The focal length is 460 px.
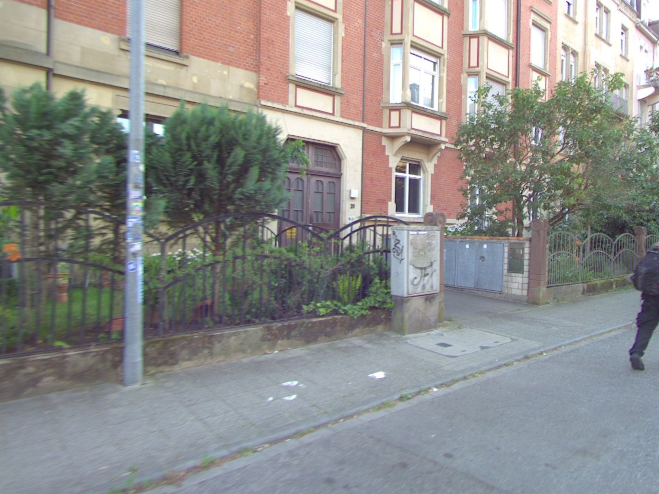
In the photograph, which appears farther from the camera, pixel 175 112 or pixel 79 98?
pixel 175 112

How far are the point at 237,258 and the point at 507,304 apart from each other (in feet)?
20.0

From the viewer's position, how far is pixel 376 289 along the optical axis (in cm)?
657

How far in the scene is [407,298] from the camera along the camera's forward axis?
6431mm

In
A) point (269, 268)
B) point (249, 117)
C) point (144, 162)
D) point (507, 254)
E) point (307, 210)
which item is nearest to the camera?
point (144, 162)

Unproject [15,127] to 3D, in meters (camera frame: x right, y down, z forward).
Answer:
(-2.87, -1.06, 4.35)

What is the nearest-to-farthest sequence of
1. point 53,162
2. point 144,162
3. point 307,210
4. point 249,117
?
point 53,162 < point 144,162 < point 249,117 < point 307,210

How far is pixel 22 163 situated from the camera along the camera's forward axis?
4.13 meters

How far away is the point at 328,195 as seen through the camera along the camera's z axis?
13847 mm

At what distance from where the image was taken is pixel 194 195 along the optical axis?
5.39 metres

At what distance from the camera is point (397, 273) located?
6.56m

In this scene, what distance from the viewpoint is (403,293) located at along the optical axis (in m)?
6.47

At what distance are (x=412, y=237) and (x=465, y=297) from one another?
3914 millimetres

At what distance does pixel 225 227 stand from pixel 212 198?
1.18 ft

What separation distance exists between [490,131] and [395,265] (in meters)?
6.53

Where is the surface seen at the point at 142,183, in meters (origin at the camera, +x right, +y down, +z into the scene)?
(-2.01, -0.66, 5.05)

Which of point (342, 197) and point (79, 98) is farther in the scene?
point (342, 197)

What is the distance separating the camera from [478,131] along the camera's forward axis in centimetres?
1078

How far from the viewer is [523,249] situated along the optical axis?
946 centimetres

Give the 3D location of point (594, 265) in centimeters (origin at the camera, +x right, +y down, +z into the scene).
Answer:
(747, 50, 1252)

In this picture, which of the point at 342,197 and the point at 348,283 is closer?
the point at 348,283

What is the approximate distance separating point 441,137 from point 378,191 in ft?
10.0

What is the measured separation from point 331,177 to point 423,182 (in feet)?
14.1
